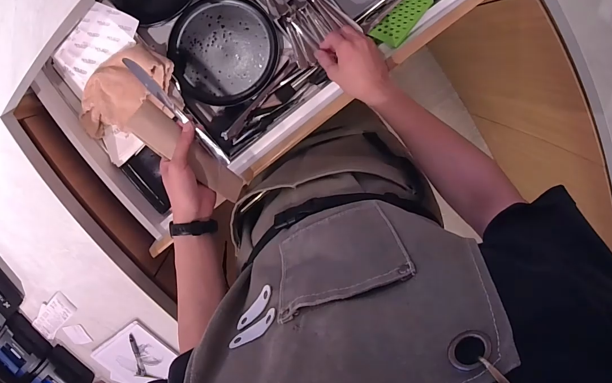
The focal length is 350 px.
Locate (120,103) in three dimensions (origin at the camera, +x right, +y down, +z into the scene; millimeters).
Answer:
(-378, -174, 621)

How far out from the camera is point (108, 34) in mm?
569

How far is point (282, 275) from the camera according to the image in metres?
0.331

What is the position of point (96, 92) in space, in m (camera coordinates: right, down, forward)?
(-0.421, -0.193, 0.586)

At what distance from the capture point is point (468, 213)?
393mm

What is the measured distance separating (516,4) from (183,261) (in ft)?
2.531

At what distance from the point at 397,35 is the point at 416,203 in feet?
1.048

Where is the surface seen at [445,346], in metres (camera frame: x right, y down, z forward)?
(0.084, 0.094, 0.183)

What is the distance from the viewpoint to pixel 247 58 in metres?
0.621

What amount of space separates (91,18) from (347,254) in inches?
26.21

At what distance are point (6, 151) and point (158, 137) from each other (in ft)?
1.159

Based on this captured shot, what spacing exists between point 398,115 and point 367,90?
0.063 metres

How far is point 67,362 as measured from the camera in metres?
0.634

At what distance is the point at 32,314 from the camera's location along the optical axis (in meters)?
0.602

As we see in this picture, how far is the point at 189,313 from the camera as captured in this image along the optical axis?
1.431ft

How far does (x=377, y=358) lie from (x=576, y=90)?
70.4 cm

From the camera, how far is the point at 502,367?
0.498 feet

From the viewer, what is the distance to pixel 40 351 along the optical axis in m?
0.597
